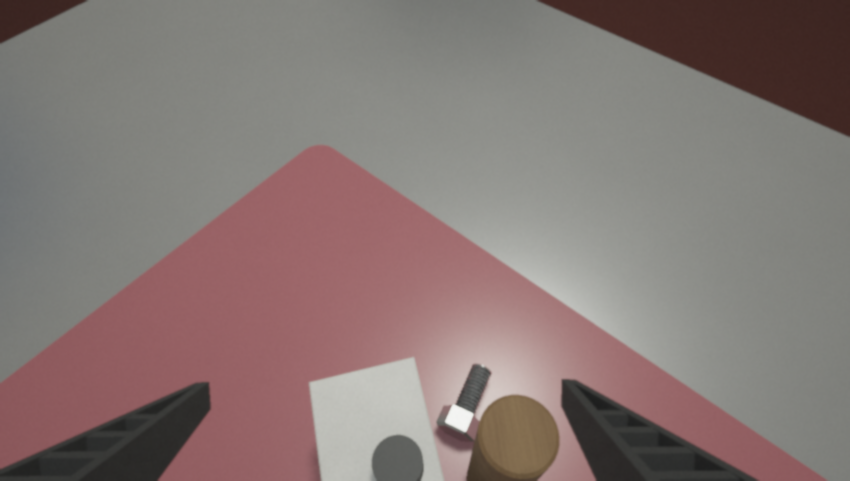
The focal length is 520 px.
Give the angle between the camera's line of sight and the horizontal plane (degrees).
56
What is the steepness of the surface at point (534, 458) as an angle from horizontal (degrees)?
0
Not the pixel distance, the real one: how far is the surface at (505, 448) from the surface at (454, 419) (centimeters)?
6.9
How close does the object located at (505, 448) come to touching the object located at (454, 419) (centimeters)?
0.4
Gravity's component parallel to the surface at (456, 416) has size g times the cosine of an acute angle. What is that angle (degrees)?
90
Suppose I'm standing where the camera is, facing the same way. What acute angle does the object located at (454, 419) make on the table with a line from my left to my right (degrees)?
64
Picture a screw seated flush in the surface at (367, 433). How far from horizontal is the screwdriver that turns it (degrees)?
90
